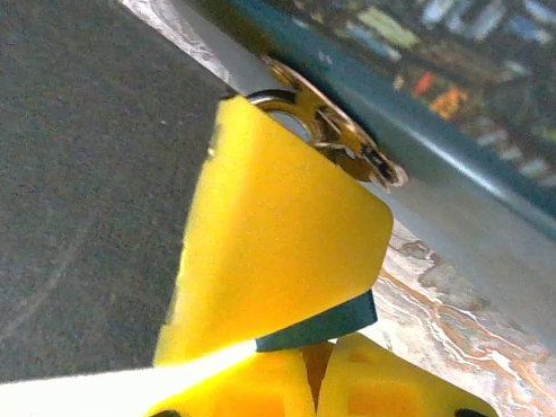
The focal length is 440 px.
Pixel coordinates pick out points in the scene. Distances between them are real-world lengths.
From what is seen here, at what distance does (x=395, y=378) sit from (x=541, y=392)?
98 mm

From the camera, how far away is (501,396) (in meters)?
0.141

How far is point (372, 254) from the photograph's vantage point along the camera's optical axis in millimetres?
75

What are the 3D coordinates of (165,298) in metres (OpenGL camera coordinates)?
(-0.013, -0.010, -0.052)

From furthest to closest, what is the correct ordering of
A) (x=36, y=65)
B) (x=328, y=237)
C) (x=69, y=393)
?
(x=69, y=393)
(x=328, y=237)
(x=36, y=65)

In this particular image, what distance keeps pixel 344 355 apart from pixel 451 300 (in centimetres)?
8.3

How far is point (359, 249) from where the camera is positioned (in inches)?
2.84

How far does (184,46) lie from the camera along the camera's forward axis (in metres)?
0.192

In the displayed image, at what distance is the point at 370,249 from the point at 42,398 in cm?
20.0

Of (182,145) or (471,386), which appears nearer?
(182,145)

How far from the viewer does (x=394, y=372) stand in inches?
2.89

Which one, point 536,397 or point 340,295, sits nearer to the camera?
point 340,295

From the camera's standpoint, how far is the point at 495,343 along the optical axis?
14.3 centimetres

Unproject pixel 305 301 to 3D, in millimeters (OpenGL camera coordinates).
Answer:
(4, -14, -66)

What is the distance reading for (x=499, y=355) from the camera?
0.142 m

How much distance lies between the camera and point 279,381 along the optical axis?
2.89 inches

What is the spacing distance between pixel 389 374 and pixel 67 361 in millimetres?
49

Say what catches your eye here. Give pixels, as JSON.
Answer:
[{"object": "brass key", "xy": [327, 130]}]
